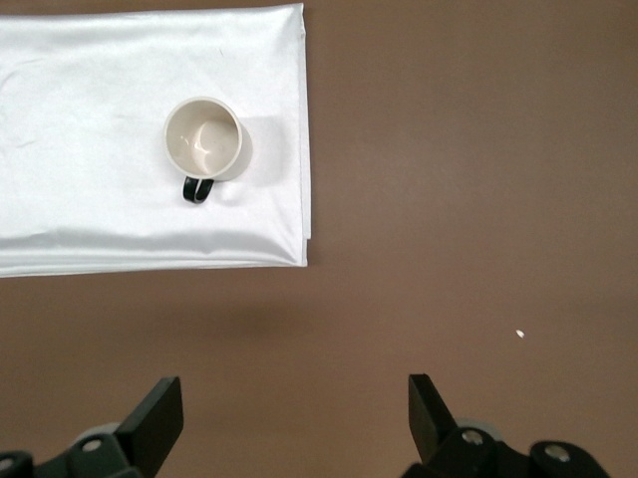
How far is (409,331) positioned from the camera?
54.7cm

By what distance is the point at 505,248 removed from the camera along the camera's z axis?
53.6 centimetres

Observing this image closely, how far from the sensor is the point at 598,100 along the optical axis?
51.9 centimetres

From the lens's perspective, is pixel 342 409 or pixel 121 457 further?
pixel 342 409

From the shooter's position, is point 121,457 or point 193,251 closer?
point 121,457

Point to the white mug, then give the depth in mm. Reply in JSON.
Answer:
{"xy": [203, 137], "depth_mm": 533}

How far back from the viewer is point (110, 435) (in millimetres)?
108

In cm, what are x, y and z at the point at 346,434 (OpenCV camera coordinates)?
(3.7, 28.4, 56.0)

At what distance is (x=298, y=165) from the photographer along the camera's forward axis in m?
0.53

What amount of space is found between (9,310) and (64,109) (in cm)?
30.3

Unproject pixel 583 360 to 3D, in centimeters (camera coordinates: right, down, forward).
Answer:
(37.4, 17.2, 54.4)

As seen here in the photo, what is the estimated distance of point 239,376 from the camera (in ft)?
1.83

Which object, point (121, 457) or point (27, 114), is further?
point (27, 114)

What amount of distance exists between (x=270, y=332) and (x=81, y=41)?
484 mm

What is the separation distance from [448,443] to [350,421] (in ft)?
1.64

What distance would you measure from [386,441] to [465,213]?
0.35m

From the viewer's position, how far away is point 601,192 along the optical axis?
527 millimetres

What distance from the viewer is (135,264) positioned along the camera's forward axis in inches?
21.26
